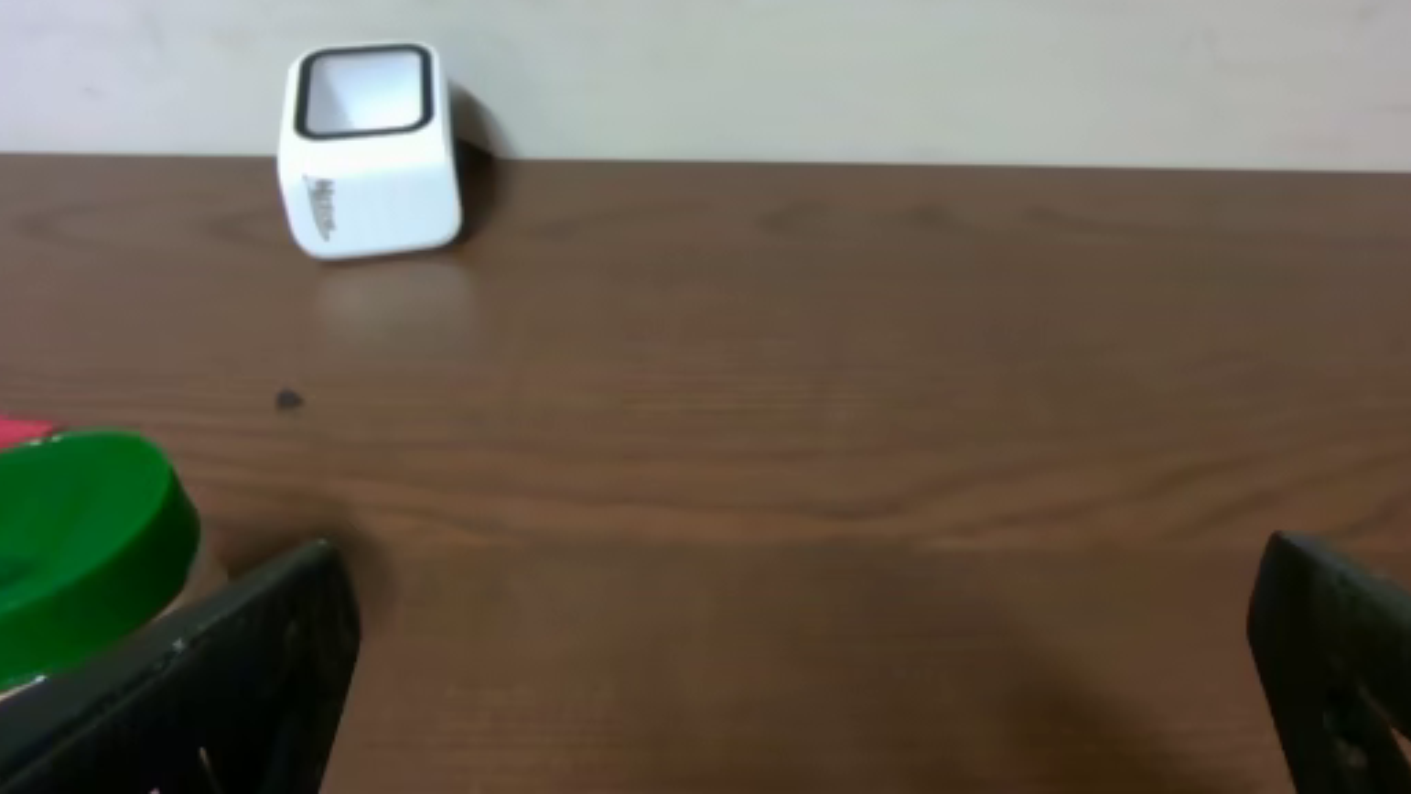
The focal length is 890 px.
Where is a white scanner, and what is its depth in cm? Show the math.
Location: (369, 149)
Endpoints: (279, 160), (451, 140)
Span in pixels = √((451 − 279)² + (160 − 140)²) = 173 px
Real span ≈ 8.5 cm
Distance = focal length × real span ÷ span in pixels = 890 × 8.5 ÷ 173 = 43.7 cm
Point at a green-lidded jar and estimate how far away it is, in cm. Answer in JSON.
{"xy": [45, 561], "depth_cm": 20.0}
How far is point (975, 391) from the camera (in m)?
0.396
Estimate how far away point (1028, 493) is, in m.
0.341
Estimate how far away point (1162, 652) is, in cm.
28.0
